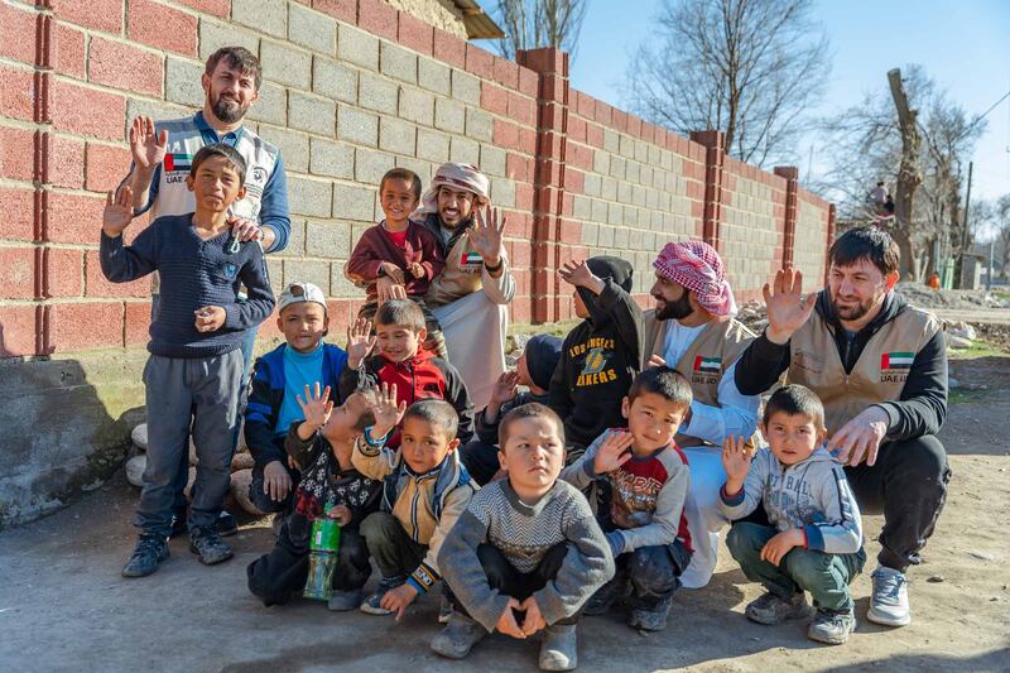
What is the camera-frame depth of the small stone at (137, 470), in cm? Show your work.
Opposite edges: (142, 454), (136, 487)
Physical size parallel to the image plane ≈ 17.0 cm
Size in pixels = √((142 − 136)² + (487 − 454)²) = 34 px
Focal length ≈ 890 px
Depth = focal length × physical size ÷ size in pixels = 890 × 17.0 ÷ 34 = 445.0 cm
